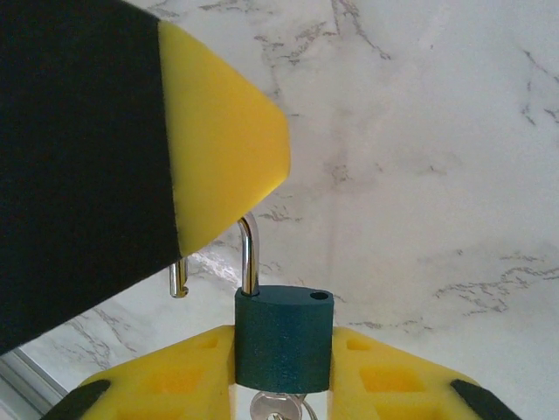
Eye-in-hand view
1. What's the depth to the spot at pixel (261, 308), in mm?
The spot at pixel (261, 308) sits about 82 mm away.
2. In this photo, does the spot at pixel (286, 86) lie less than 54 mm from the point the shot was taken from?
Nope.
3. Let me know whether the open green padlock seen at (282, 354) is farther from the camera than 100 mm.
Nope.
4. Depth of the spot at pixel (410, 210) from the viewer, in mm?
Roughly 122 mm from the viewpoint.
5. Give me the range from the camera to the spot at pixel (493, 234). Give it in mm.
I'd say 115 mm.
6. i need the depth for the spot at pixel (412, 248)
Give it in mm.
123 mm from the camera.
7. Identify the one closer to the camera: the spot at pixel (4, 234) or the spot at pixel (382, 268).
The spot at pixel (4, 234) is in front.
